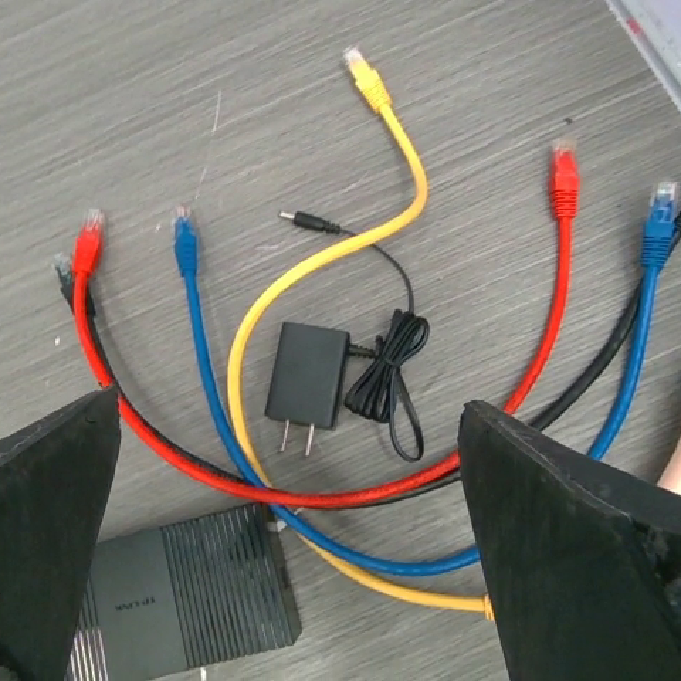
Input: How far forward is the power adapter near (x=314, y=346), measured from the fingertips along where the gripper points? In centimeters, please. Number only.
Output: 11.3
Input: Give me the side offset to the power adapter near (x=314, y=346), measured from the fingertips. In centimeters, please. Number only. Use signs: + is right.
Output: +1.3
